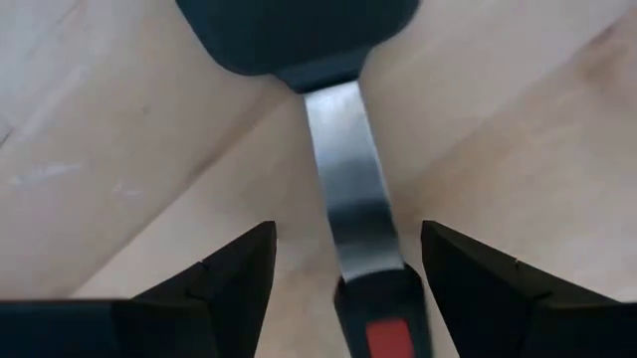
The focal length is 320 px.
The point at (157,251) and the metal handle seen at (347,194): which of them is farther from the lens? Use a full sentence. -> From the camera's viewpoint, the farther of the point at (157,251) and the metal handle seen at (347,194) is the point at (157,251).
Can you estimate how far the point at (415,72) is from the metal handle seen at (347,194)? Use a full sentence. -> The vector from the metal handle seen at (347,194) to the point at (415,72) has a length of 44 mm.
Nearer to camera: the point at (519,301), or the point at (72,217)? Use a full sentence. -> In the depth comparison of the point at (519,301) and the point at (72,217), the closer one is the point at (519,301).
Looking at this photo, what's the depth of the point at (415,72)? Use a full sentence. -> The distance between the lens and the point at (415,72) is 101 mm.
